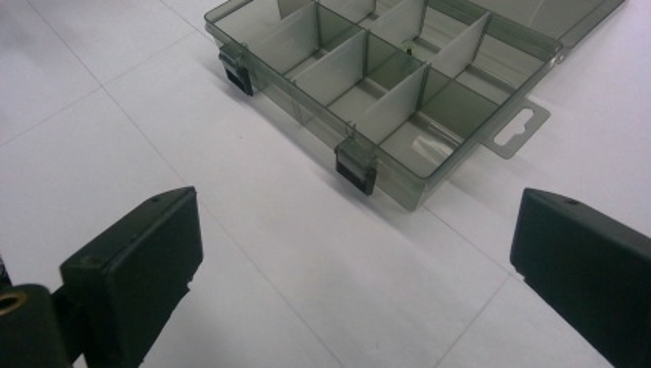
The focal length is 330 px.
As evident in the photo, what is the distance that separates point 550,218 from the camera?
3.11 inches

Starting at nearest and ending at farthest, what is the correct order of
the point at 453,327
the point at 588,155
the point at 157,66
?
1. the point at 453,327
2. the point at 588,155
3. the point at 157,66

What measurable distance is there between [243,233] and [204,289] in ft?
0.12

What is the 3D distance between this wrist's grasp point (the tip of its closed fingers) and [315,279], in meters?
0.08

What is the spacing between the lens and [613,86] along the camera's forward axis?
22.7cm

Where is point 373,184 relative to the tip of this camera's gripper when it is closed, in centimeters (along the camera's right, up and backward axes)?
(1.9, 0.6, -7.4)

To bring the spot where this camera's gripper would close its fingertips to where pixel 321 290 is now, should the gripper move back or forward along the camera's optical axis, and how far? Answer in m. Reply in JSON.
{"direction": "forward", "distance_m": 0.064}

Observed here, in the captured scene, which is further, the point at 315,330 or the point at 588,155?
the point at 588,155

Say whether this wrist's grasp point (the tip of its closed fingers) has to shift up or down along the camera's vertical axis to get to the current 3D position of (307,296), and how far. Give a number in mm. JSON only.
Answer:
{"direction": "down", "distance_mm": 53}

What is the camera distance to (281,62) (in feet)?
0.80

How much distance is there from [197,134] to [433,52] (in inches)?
7.28

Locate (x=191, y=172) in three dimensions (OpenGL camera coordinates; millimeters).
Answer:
(-88, 7, -219)

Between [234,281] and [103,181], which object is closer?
[234,281]

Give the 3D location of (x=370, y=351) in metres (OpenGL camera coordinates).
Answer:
(0.022, -0.081, -0.160)

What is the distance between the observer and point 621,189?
19.1 cm

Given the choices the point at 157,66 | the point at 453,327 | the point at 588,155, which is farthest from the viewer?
the point at 157,66

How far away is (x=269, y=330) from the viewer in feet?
0.55

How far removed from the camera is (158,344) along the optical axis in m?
0.17

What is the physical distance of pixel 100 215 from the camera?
0.21m

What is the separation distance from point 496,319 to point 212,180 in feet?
0.59

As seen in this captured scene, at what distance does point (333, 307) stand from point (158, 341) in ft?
0.30

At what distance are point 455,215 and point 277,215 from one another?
10.3 cm

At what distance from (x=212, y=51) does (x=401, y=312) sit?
0.801ft

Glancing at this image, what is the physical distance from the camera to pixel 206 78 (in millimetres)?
260

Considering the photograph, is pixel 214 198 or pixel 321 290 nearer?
pixel 321 290

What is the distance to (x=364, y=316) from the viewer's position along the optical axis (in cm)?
16.8

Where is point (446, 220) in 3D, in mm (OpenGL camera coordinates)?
(69, -21, -189)
